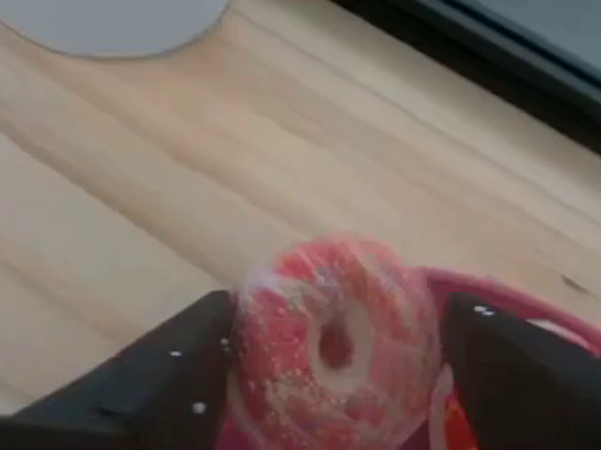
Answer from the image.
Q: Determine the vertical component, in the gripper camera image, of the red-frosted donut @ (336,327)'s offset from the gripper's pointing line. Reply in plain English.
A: A correction of 1 mm down.
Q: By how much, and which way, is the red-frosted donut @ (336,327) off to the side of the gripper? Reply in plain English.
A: 2 mm to the left, more or less.
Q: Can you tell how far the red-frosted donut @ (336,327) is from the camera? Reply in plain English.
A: The red-frosted donut @ (336,327) sits about 106 mm away.
